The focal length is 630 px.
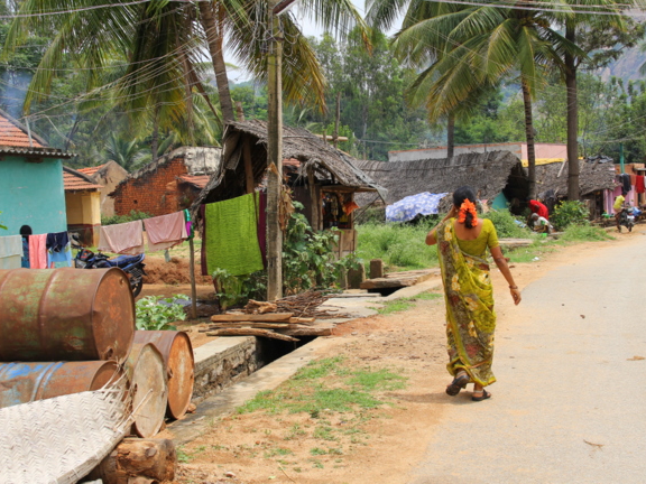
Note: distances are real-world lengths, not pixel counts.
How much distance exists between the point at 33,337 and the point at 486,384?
329cm

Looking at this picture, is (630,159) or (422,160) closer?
(422,160)

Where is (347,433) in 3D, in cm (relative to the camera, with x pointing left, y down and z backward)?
(-17, 132, -435)

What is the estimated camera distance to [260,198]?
1168 centimetres

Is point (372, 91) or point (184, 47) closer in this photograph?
point (184, 47)

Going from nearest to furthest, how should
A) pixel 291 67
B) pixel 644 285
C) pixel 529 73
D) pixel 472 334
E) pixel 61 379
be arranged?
1. pixel 61 379
2. pixel 472 334
3. pixel 644 285
4. pixel 291 67
5. pixel 529 73

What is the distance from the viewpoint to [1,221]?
13.2 metres

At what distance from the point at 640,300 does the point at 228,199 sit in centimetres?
738

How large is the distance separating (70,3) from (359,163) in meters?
17.0

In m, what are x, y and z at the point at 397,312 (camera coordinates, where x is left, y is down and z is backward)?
(-1.12, 1.05, -9.40)

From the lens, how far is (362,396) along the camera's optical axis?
5.14m

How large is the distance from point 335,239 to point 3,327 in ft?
27.8

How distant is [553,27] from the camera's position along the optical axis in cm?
2467

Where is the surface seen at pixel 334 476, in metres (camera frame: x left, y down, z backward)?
(-0.07, 1.36, -3.63)

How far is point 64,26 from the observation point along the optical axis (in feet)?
44.4

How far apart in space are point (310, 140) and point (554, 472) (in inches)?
412

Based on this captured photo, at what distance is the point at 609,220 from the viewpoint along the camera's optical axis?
29.7 meters

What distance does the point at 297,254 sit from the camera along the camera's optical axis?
36.3ft

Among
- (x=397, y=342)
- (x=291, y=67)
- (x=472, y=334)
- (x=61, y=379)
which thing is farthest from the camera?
(x=291, y=67)

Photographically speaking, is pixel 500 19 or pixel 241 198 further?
pixel 500 19

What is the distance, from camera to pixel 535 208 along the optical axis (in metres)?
24.7

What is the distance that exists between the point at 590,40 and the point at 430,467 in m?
26.2

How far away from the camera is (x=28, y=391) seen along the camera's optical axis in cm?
359
